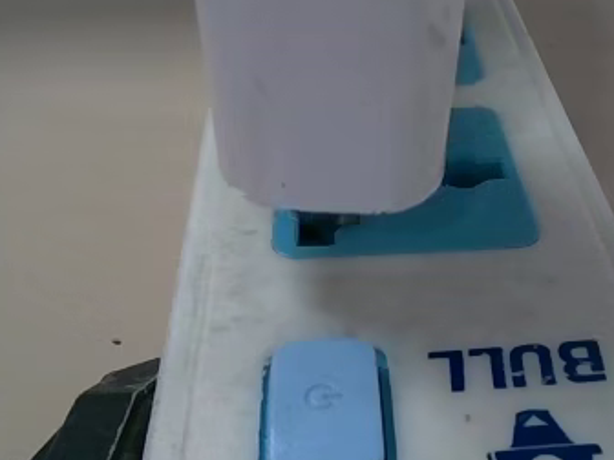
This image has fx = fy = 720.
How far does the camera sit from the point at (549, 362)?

approximately 7.1 centimeters

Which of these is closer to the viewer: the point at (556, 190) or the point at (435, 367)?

the point at (435, 367)

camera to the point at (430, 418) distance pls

approximately 6.7 centimeters

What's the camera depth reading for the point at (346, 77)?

approximately 6.6 centimeters

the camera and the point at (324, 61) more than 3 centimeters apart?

yes

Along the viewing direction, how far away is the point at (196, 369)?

approximately 7.4 centimeters

